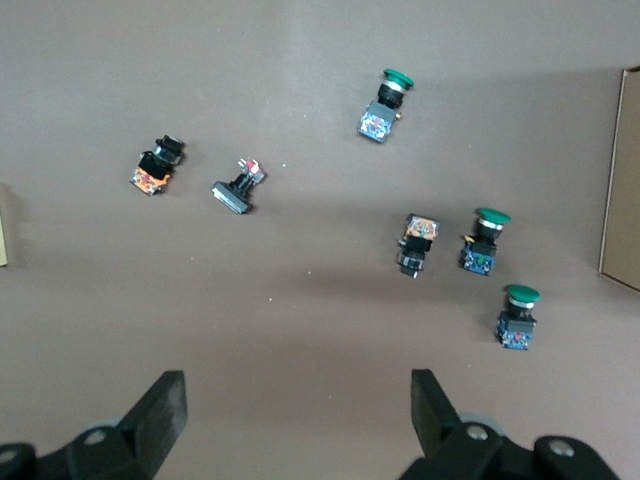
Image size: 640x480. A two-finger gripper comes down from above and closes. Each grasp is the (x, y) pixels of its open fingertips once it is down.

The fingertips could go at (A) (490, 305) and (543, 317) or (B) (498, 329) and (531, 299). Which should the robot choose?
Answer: A

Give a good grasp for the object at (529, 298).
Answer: [[493, 311], [537, 318]]

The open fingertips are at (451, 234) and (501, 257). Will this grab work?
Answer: Yes

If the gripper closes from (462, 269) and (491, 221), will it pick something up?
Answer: No

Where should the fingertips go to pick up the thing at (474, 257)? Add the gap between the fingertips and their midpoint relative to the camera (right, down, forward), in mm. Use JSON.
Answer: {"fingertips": [[456, 233], [501, 244]], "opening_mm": 59, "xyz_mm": [198, -3, 489]}

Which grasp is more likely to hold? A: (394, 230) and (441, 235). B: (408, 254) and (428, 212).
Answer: A

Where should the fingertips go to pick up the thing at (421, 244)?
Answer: [[389, 239], [435, 249]]

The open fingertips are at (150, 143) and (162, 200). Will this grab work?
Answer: Yes

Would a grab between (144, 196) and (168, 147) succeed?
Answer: No

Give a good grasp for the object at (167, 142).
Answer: [[145, 148], [179, 178]]

